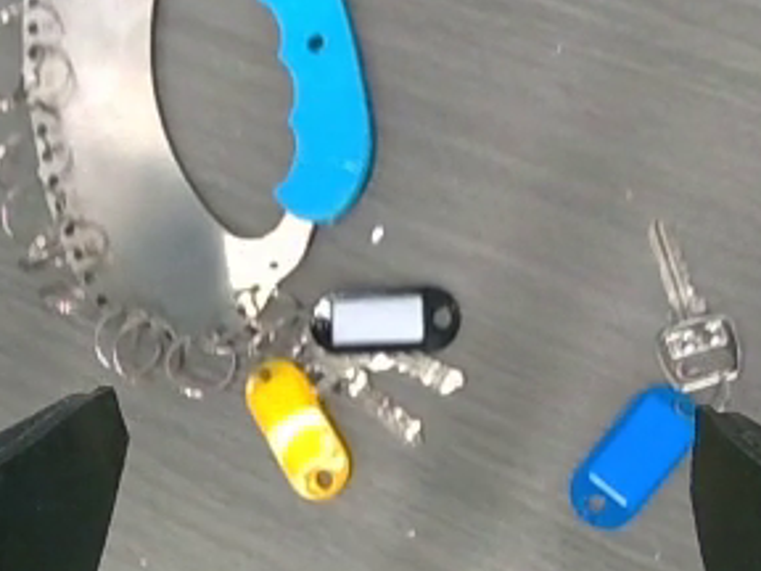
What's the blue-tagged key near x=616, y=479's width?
Roughly 2.2 centimetres.
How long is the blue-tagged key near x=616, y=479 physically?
Roughly 4.8 centimetres.
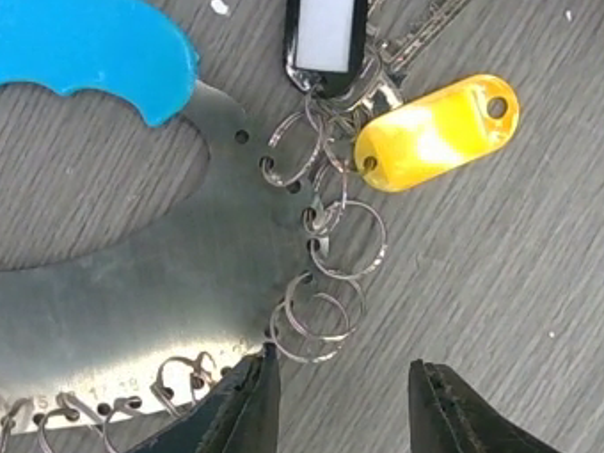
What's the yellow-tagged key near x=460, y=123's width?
Roughly 2.1 centimetres.
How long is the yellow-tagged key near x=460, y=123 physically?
Roughly 4.8 centimetres.
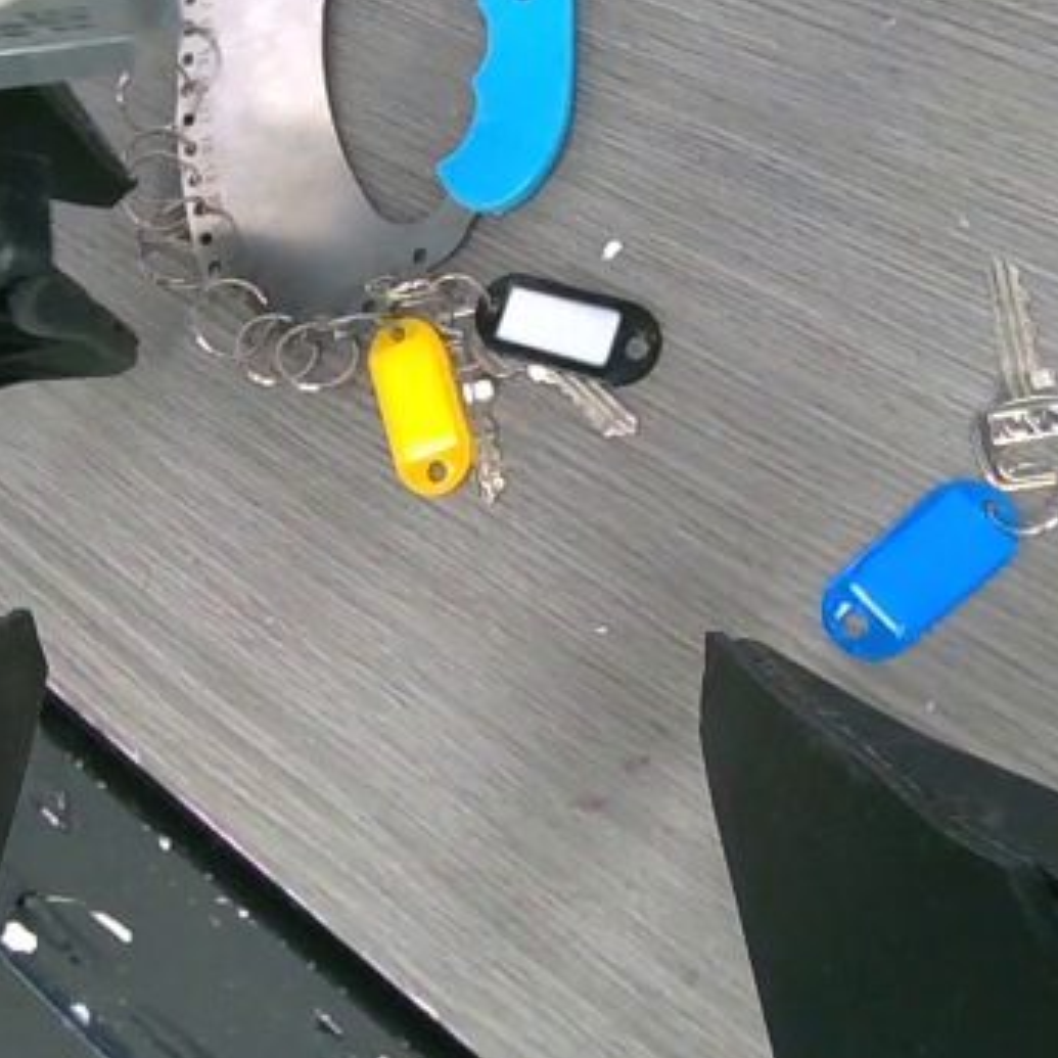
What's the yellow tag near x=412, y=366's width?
Roughly 2.1 centimetres.
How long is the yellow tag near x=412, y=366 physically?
Roughly 4.9 centimetres.
